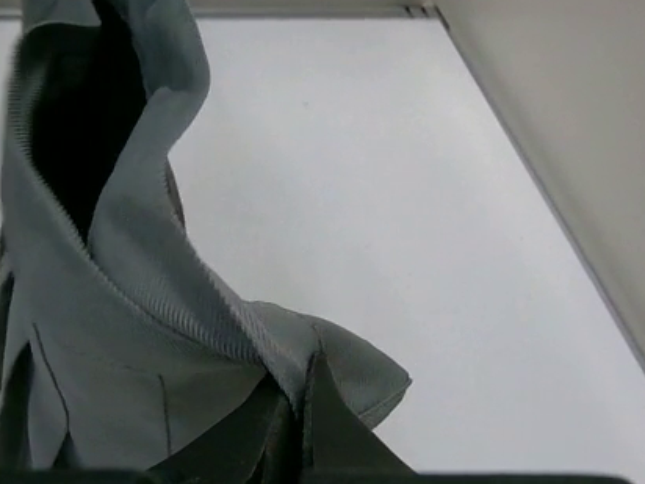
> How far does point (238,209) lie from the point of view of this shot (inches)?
26.7 inches.
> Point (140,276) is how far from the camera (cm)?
14.0 centimetres.
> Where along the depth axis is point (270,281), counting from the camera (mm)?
641 millimetres.
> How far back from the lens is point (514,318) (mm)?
704 millimetres.
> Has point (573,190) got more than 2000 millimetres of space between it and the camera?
No.
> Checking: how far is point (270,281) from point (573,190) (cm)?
44.0 centimetres.
